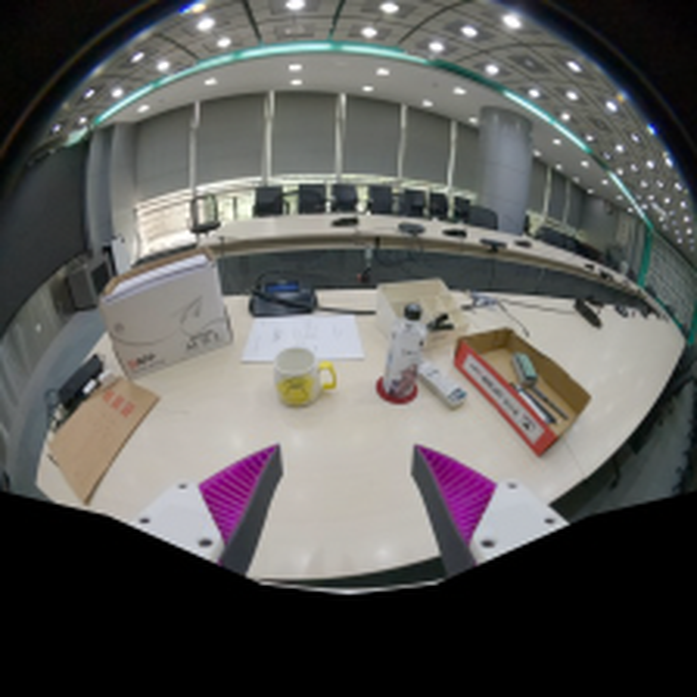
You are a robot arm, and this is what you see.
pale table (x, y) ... (343, 468)
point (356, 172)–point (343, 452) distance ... 552.7 cm
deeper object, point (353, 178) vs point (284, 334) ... Point (353, 178)
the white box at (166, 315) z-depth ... 51.4 cm
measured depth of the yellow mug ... 47.6 cm
